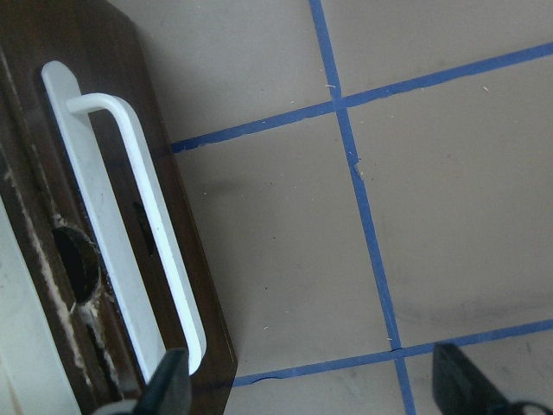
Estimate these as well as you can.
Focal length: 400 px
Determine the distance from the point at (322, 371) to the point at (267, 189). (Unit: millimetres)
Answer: That's roughly 188mm.
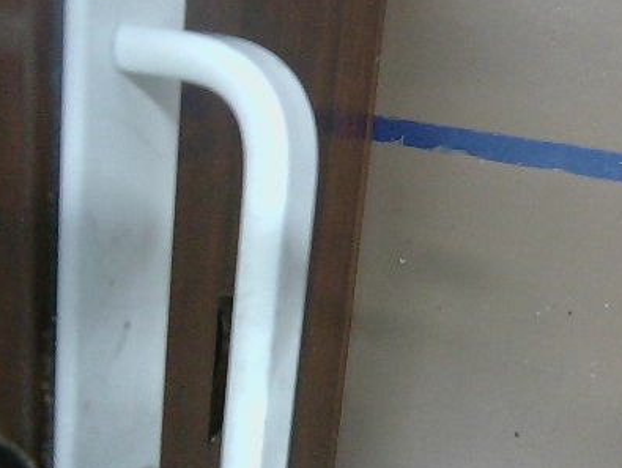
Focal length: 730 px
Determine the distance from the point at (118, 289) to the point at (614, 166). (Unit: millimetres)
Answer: That's roughly 180mm.
